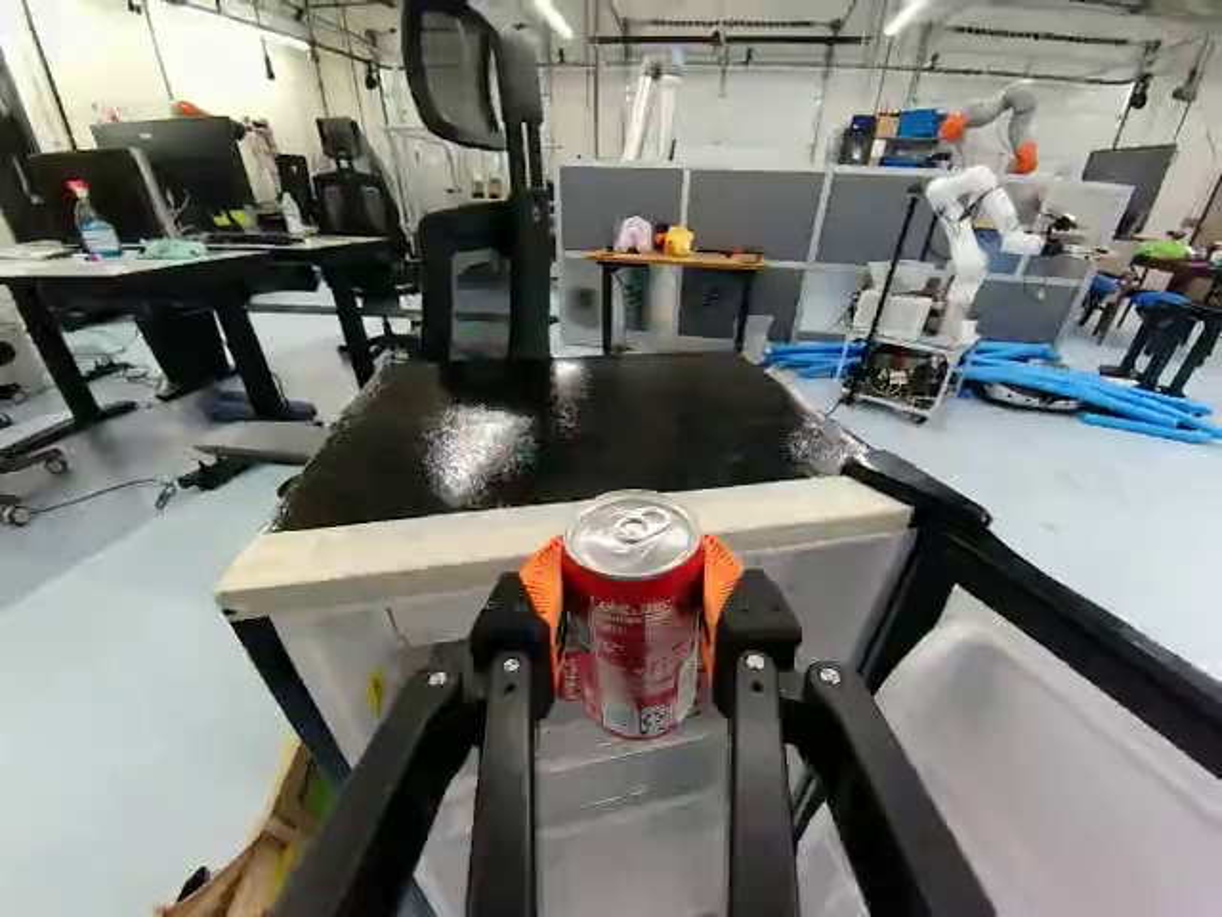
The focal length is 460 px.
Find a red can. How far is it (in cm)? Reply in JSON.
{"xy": [634, 554], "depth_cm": 17.0}
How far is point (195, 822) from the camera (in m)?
0.796
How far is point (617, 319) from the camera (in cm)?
337.2
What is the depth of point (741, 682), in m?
0.122
